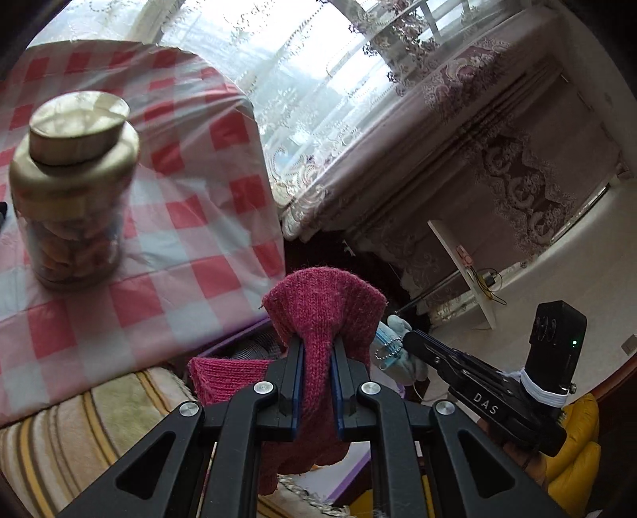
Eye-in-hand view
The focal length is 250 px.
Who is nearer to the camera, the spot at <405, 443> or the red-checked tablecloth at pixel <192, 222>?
The spot at <405, 443>.

